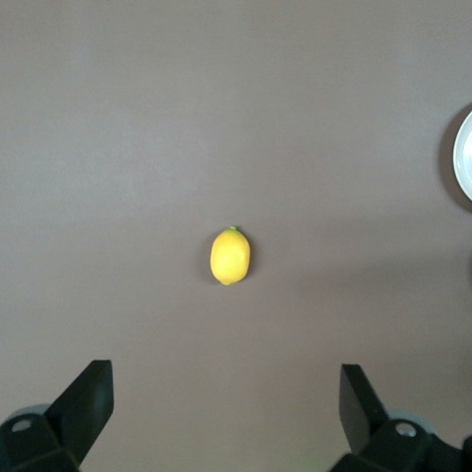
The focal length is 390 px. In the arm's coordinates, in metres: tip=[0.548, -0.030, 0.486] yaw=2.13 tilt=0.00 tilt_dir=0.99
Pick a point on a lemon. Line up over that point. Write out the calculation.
Lemon: pixel (232, 249)
Where the gripper would land: (245, 251)
Error right in the image: about -0.021 m
Error up in the image: about 0.004 m
Image right, in the arm's axes = (cos(yaw), sin(yaw)) = (cos(2.13), sin(2.13)) = (-0.531, 0.848)
Image up, in the arm's axes = (-sin(yaw), cos(yaw)) = (-0.848, -0.531)
Move = error right * image right + error up * image up = -0.021 * (-0.531, 0.848) + 0.004 * (-0.848, -0.531) = (0.008, -0.020) m
Goal = tip + move = (0.548, -0.030) + (0.008, -0.020) = (0.556, -0.050) m
Distance to move = sqrt(0.008^2 + (-0.020)^2) = 0.022 m
Lined up to begin with (within 0.02 m)? 0.022 >= 0.02, so no
